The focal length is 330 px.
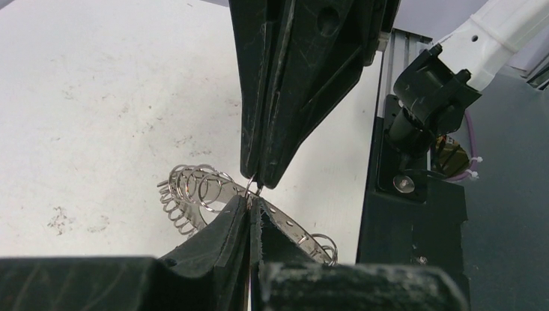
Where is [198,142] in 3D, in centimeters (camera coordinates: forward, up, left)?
(46.1, 1.9, 10.8)

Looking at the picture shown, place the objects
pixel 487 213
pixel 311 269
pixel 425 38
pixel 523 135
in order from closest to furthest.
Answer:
1. pixel 311 269
2. pixel 487 213
3. pixel 523 135
4. pixel 425 38

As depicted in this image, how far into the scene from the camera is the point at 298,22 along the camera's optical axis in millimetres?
117

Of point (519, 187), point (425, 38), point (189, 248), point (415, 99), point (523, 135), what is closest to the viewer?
point (189, 248)

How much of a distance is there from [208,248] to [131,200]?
35.2cm

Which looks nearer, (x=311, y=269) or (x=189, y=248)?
(x=311, y=269)

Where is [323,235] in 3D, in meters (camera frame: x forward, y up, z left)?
(0.399, -0.099, -0.060)

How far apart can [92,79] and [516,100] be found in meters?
0.741

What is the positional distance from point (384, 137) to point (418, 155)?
0.178 feet

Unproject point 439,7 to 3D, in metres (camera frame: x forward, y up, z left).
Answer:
(0.640, 0.285, -0.316)

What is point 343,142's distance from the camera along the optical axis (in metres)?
0.497

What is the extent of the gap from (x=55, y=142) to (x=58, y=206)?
102mm

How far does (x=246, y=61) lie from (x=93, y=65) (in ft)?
1.635

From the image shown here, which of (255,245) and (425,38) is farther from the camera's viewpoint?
(425,38)

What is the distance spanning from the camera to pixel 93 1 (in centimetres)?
62.7

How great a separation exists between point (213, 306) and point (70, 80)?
1.840 ft

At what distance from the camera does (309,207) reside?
1.386 feet

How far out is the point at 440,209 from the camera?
1.456ft

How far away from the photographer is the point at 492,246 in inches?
16.62

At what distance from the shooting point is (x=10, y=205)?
1.215ft

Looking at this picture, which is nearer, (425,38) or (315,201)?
(315,201)

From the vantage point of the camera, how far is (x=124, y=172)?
417 mm

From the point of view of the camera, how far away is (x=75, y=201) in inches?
15.11
